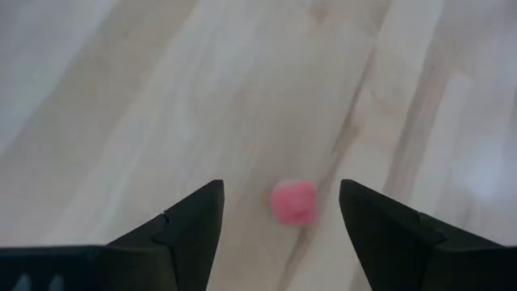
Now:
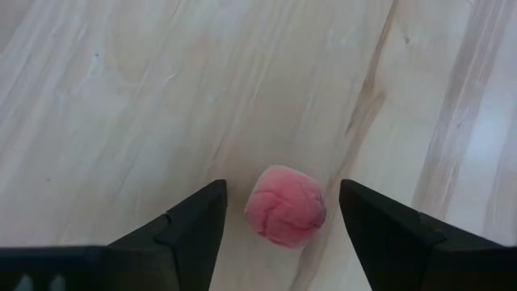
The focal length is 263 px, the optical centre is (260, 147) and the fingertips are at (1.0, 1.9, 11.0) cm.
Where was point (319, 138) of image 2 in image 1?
[313, 156]
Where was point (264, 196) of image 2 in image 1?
[279, 197]
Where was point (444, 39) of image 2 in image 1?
[400, 94]
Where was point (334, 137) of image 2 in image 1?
[323, 156]
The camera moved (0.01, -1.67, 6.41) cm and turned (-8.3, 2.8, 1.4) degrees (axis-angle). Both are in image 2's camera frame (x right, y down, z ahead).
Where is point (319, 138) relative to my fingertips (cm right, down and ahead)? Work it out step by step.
In image 1: (313, 156)
Lens distortion: small
With the camera's turn undone = (313, 156) rotated by (8.3, -2.8, -1.4) degrees = (300, 117)
Parallax in y = 117 - 138 = -21 px
Pixels from centre = 117 - 147 = -30 px
Depth = (focal length · move down - pixels from centre · move ahead) / parallax = (263 · (-1.67) - (-30) · 6.41) / (-21) = (-439.21 - (-192.3)) / (-21) = -246.91 / (-21) = 11.8 cm
Right of the camera = (x - centre x) · depth / focal length = (319 - 260) · 11.8 / 263 = 2.6 cm
Down from the camera = (y - centre y) · depth / focal length = (138 - 147) · 11.8 / 263 = -0.4 cm
Offset = (right, down, depth) - fingertips = (2.6, -0.4, 11.8) - (1.0, 1.9, 11.0) = (1.6, -2.3, 0.8) cm
If I closed now, would that point be between the fingertips? no
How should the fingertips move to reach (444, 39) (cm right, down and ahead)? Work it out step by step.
In image 1: (400, 94)
Lens distortion: small
With the camera's turn undone = (400, 94) rotated by (8.3, -2.8, -1.4) degrees = (387, 51)
Parallax in x = 387 - 444 = -57 px
Pixels from centre = 387 - 260 = 127 px
Depth = (focal length · move right - pixels from centre · move ahead) / parallax = (263 · 0.01 - 127 · 6.41) / (-57) = (2.63 - 814.07) / (-57) = -811.44 / (-57) = 14.2 cm
Right of the camera ≈ 10.1 cm
Down from the camera ≈ -6.0 cm
Offset = (right, down, depth) - fingertips = (10.1, -6.0, 14.2) - (1.0, 1.9, 11.0) = (9.1, -7.9, 3.2) cm
If I closed now, would that point be between the fingertips? no
